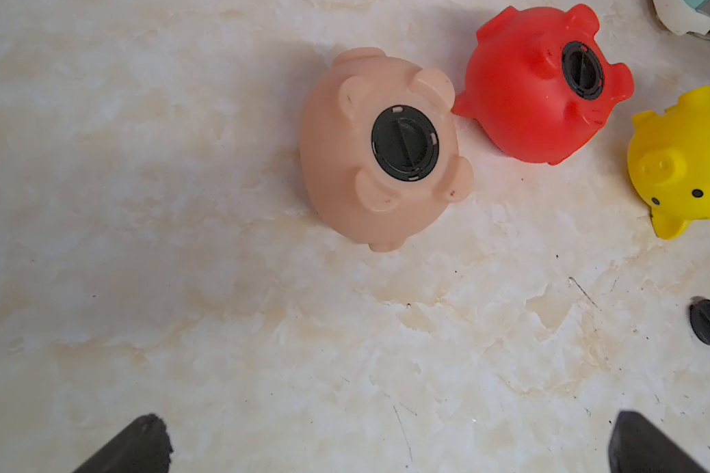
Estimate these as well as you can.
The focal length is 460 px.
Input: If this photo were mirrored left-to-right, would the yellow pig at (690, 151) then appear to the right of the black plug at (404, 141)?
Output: no
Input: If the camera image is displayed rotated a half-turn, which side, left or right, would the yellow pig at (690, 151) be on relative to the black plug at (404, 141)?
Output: left
